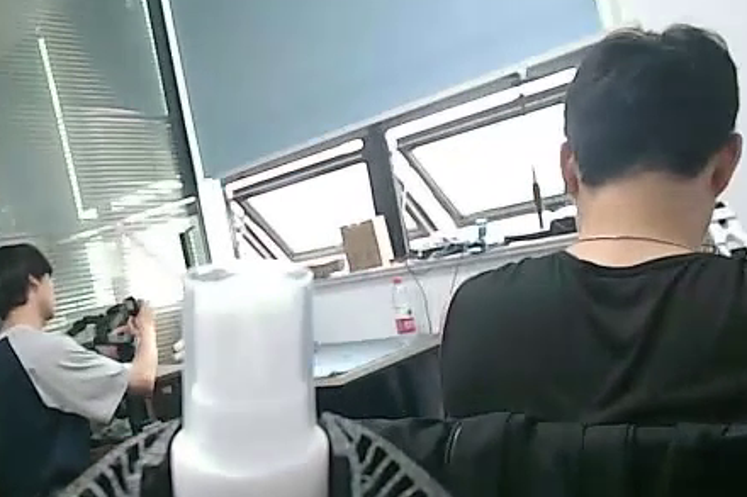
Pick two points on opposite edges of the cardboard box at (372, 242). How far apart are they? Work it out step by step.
Physical size ≈ 17.7 cm
Edges: (345, 249), (388, 239)
Size in pixels = sqrt((388 - 345)^2 + (249 - 239)^2) = 44 px
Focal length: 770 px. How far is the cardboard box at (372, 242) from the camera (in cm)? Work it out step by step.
Distance from the camera = focal length * physical size / size in pixels = 770 * 17.7 / 44 = 309.8 cm
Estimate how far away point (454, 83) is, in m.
2.72
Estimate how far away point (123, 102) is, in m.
3.71
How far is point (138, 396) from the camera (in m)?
2.11
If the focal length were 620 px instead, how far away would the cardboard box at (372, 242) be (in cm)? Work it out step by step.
Distance from the camera = focal length * physical size / size in pixels = 620 * 17.7 / 44 = 249.4 cm
